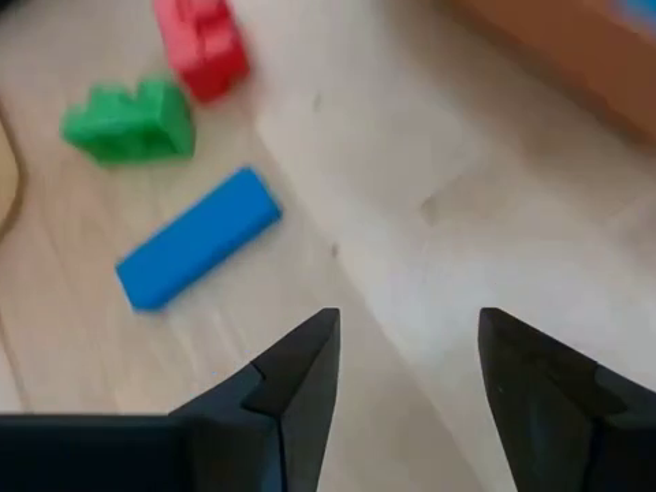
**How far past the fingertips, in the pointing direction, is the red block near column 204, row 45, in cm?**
Something like 16.4 cm.

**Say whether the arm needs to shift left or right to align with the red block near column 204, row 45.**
Pretty sure it's left.

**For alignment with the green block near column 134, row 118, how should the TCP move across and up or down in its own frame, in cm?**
It's 13.3 cm to the left and 3.8 cm up.

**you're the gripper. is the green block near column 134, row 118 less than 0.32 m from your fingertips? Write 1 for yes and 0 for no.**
1

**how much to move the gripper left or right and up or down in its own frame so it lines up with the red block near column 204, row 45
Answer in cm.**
The in-plane displacement from the gripper axis to the red block near column 204, row 45 amounts to 9.9 cm to the left and 7.4 cm up.

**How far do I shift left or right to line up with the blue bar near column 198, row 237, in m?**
It's 0.097 m to the left.

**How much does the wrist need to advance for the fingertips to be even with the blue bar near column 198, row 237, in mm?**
117 mm ahead.

